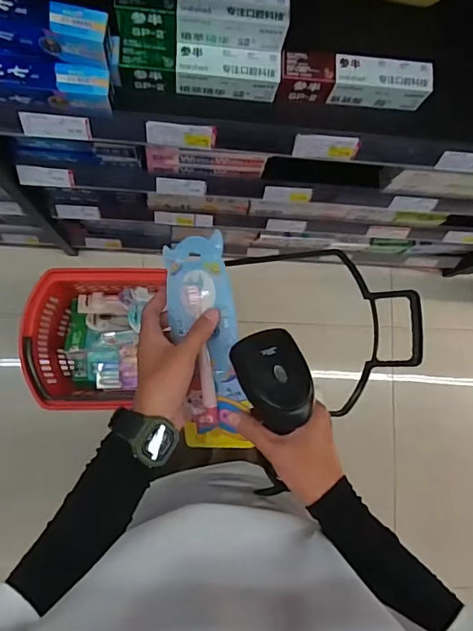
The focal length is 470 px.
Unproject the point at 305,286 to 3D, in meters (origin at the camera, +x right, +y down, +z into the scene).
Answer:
(0.235, -0.099, 1.615)

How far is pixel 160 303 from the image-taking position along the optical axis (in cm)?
52.5

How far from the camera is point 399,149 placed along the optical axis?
2.440 feet

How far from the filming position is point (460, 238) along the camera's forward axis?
116.0cm

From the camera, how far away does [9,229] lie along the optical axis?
50.14 inches

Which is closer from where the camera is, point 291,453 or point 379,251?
point 291,453

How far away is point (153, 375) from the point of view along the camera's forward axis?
45.1 centimetres

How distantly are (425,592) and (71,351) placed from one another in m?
0.92

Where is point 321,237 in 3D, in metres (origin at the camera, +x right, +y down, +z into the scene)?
(0.221, -0.204, 1.239)

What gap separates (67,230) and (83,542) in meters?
0.99

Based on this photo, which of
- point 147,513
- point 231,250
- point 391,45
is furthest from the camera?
point 231,250

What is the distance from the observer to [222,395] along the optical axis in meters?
0.48

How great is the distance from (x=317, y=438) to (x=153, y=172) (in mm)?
621

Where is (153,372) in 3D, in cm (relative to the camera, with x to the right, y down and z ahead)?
(-7.9, 5.4, 45.2)

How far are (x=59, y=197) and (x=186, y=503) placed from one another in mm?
774

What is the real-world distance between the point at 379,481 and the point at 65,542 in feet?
4.15

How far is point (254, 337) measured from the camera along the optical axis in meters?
0.45

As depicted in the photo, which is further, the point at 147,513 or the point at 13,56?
the point at 13,56

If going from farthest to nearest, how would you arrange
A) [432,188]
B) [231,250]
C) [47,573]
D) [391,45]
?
[231,250] → [391,45] → [432,188] → [47,573]

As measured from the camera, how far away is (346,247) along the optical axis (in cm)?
129.1

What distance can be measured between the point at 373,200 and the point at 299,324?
753mm

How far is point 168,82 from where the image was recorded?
0.67m

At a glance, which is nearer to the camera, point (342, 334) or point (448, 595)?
point (448, 595)
